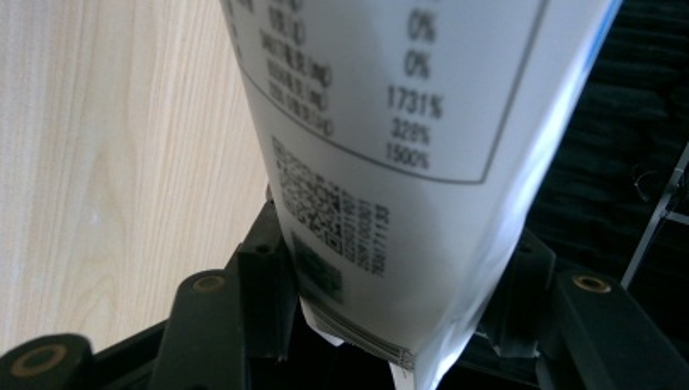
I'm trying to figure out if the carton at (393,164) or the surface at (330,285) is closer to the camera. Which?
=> The nearer one is the carton at (393,164).
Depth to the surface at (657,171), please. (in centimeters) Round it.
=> I'd say 157 centimeters.
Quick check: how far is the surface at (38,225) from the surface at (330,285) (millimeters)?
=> Approximately 157 millimeters.
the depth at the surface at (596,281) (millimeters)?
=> Around 70 millimeters.
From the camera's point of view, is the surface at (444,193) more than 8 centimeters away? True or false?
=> False.
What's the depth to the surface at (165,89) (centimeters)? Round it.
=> Estimated at 21 centimeters.
